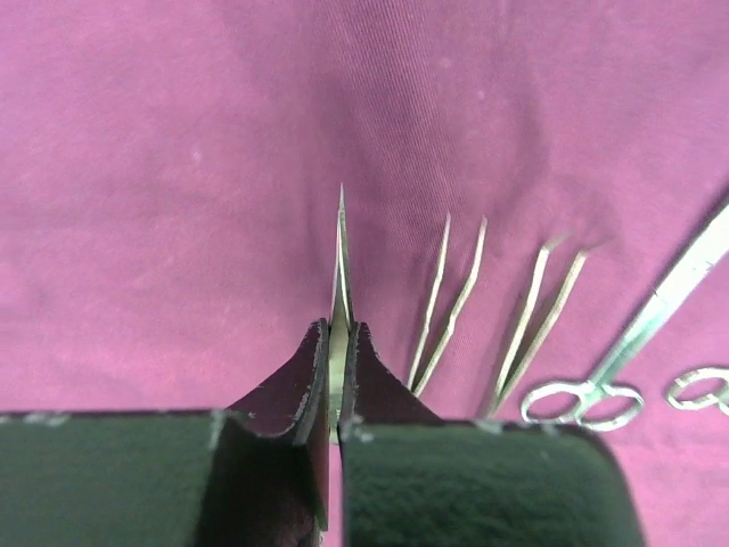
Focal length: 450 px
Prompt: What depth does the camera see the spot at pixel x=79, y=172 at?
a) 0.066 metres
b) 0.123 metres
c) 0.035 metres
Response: b) 0.123 metres

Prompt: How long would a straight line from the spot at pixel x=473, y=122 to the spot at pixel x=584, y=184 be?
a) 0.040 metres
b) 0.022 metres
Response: a) 0.040 metres

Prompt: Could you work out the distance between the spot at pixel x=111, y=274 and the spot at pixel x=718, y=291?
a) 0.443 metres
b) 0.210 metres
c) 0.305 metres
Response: b) 0.210 metres

